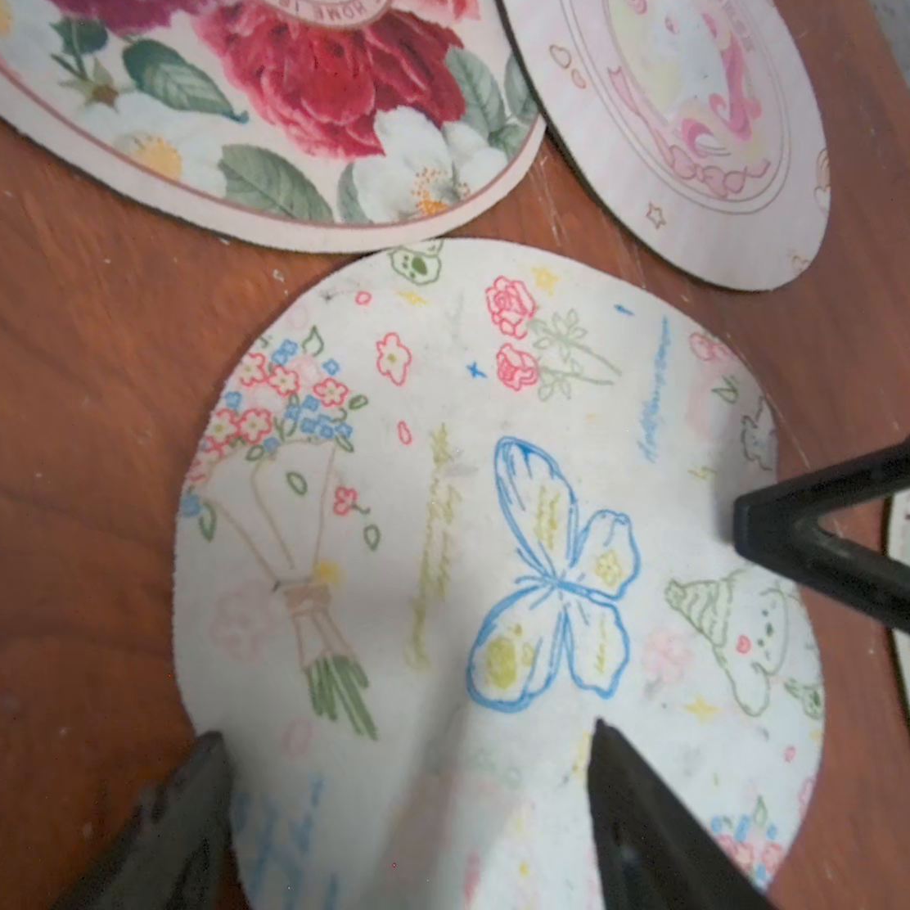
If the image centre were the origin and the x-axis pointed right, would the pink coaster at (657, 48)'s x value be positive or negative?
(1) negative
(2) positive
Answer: (2) positive
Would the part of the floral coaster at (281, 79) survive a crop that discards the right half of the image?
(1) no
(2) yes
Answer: (2) yes
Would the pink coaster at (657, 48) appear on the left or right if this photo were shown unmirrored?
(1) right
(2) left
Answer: (1) right
